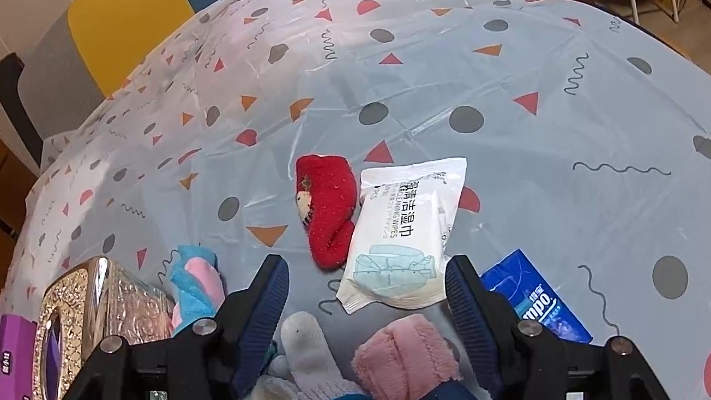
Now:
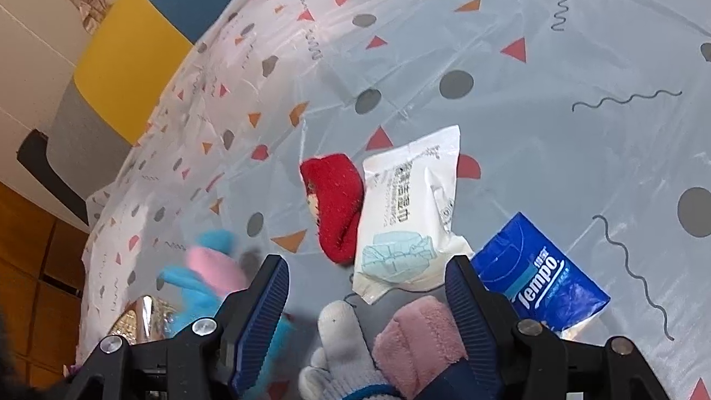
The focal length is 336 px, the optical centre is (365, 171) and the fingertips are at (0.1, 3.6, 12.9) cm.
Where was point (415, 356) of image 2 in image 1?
[408, 370]
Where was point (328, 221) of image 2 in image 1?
[322, 221]
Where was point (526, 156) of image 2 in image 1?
[526, 201]
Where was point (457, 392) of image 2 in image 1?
out of view
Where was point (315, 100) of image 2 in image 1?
[320, 99]
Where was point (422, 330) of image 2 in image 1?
[417, 346]
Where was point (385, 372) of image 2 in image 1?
[367, 384]
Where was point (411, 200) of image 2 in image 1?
[415, 217]
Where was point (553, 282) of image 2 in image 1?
[545, 317]
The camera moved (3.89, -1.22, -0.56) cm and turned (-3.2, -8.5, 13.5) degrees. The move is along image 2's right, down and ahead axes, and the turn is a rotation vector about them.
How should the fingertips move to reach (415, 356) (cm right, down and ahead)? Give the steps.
Same point in image 1: (408, 370)
Lens distortion: too large to triangulate
Depth by eye ≈ 14.9 cm
Right of the camera ≈ 2.5 cm
Down from the camera ≈ 9.3 cm
From the fingertips = (right, down, depth) - fingertips = (2.5, 9.3, 14.9) - (0.1, 3.6, 12.9) = (2.4, 5.7, 2.0) cm
Between the fingers? no
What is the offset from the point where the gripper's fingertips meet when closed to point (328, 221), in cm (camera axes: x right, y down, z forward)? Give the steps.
Same point in image 1: (322, 221)
Lens distortion: small
Without the rotation = (322, 221) rotated by (3.2, 8.5, -13.5) degrees = (382, 205)
Parallax in x = 382 - 328 = 54 px
Pixels from centre = 382 - 365 = 17 px
Depth = (focal length · move right - pixels from centre · move ahead) / parallax = (336 · 3.89 - 17 · (-0.56)) / 54 = (1307.04 - (-9.52)) / 54 = 1316.56 / 54 = 24.4 cm
Right of the camera = (x - centre x) · depth / focal length = (328 - 365) · 24.4 / 336 = -2.7 cm
Down from the camera = (y - centre y) · depth / focal length = (221 - 171) · 24.4 / 336 = 3.6 cm
From the fingertips = (right, down, depth) - fingertips = (-2.7, 3.6, 24.4) - (0.1, 3.6, 12.9) = (-2.8, 0.0, 11.5) cm
Between the fingers? no
